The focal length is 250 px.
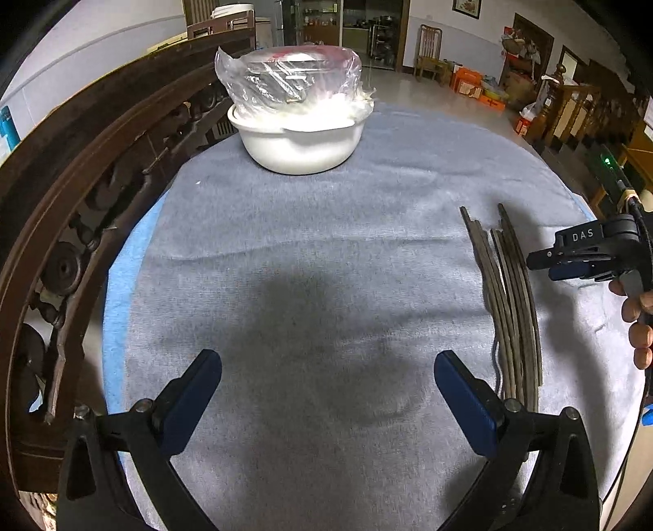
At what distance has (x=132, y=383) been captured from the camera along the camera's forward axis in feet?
0.53

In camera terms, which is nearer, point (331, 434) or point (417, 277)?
point (331, 434)

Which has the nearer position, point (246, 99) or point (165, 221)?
point (246, 99)

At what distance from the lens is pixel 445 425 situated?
0.540 feet

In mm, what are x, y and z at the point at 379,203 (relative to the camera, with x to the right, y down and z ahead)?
(66, -94, 292)

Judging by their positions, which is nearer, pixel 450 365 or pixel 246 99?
pixel 450 365

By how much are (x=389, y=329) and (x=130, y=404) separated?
247 mm

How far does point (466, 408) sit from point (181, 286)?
9.96 inches

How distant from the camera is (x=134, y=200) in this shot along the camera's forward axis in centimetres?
25.4

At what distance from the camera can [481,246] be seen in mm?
250

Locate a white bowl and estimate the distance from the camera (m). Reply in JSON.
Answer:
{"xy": [302, 143], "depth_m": 0.253}

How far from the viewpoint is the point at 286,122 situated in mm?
223

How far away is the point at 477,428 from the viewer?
0.06 m

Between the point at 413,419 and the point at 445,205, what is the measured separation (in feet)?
0.86

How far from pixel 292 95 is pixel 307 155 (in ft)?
0.27

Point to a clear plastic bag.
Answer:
(290,74)

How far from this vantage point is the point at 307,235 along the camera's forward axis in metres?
0.26

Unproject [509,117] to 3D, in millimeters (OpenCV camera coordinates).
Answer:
(2667, -2343, 2278)

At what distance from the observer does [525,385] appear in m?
0.16

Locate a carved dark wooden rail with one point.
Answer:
[82,172]
